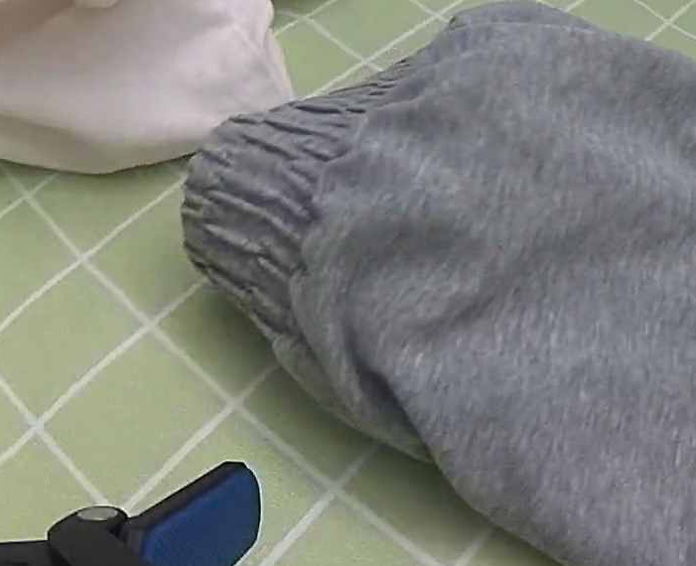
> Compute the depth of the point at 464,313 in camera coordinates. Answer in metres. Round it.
0.18 metres.
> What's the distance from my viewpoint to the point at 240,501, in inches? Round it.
5 inches.
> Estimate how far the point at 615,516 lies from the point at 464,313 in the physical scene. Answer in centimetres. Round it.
6 centimetres.
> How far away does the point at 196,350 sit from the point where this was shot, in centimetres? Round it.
22 centimetres.
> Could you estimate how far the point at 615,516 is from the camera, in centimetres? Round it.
17 centimetres.
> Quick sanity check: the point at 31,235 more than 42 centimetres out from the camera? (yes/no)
No.
